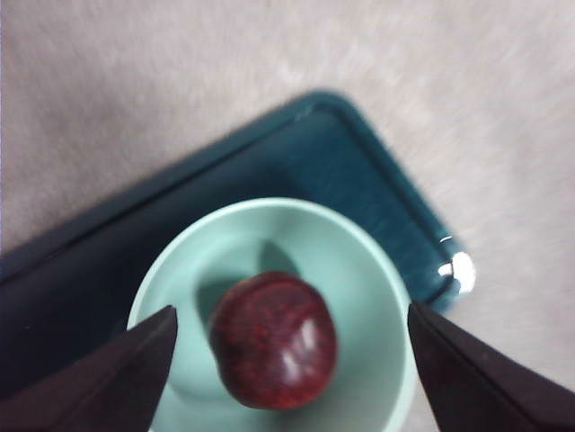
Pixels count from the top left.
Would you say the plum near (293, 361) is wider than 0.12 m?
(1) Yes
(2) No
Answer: 2
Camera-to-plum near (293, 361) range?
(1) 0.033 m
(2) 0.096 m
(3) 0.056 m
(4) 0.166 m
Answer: 4
